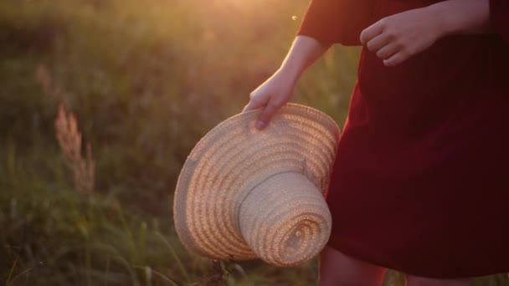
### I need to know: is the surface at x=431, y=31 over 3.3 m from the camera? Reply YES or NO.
NO.

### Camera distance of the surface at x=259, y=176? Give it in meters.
1.89

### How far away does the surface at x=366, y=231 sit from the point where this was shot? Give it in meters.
1.83

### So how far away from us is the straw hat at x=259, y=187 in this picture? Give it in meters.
1.87

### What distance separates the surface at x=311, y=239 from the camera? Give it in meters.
1.86

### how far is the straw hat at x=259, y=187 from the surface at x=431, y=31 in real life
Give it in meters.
0.45

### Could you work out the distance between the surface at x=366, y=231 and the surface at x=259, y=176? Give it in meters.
0.23

